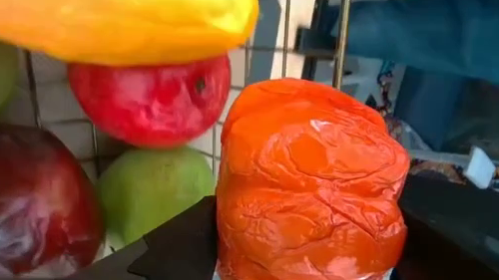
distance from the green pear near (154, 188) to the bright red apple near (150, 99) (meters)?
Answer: 0.046
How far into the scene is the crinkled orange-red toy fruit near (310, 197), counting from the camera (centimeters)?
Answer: 8.1
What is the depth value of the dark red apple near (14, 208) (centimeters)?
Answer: 12.5
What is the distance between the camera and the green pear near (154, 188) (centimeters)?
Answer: 16.8
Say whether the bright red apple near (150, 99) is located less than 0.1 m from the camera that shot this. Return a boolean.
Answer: False
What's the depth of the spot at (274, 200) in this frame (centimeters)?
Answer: 8.1
